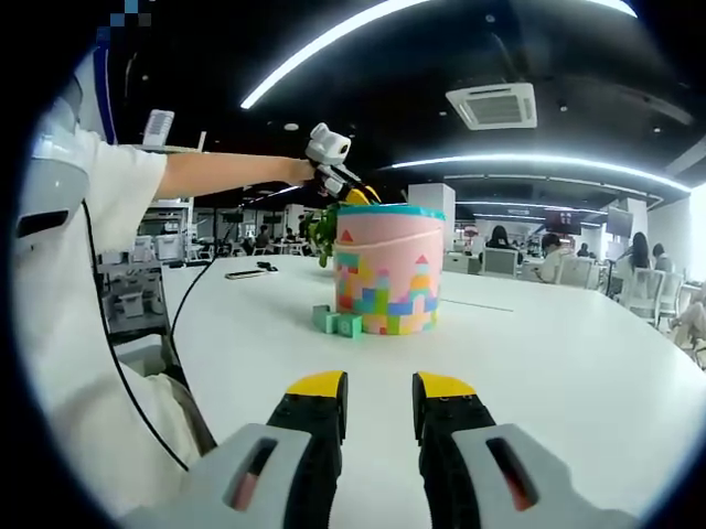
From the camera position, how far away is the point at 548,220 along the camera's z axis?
2.543m

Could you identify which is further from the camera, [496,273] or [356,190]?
[496,273]

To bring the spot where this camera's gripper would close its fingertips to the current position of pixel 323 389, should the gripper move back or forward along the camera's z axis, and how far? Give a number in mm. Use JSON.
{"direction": "back", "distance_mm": 41}

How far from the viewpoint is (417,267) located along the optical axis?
352 millimetres

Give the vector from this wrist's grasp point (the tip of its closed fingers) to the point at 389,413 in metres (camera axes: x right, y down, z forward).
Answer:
(0.006, 0.073, 0.047)

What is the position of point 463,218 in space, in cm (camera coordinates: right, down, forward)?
(236.5, -125.8, 543.4)

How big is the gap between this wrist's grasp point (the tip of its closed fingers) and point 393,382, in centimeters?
12.1

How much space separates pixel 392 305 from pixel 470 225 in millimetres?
5700

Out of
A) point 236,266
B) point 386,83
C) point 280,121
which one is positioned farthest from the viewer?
point 280,121

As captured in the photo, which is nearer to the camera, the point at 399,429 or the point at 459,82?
the point at 399,429

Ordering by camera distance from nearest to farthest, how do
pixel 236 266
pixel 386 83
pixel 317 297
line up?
pixel 317 297, pixel 236 266, pixel 386 83

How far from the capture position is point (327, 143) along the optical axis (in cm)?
39.7

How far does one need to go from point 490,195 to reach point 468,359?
19.250ft

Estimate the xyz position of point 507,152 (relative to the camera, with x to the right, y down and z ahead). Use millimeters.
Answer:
(2370, -1997, 3107)

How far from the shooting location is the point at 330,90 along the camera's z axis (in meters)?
2.171

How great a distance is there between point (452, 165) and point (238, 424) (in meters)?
5.145

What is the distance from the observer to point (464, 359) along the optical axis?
0.272 m

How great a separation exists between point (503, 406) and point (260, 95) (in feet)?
9.992

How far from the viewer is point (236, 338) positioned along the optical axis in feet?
0.981

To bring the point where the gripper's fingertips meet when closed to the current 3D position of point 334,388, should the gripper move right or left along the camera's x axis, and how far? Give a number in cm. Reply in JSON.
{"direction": "left", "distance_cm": 2.6}

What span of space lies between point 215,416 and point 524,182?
6036mm

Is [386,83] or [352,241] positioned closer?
[352,241]

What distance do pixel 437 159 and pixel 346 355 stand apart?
14.282ft

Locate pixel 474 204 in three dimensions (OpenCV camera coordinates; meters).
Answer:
(2.620, -1.606, 5.235)

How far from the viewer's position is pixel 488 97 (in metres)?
1.681

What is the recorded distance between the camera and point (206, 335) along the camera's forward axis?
0.951 feet

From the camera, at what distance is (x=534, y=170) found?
364.5 centimetres
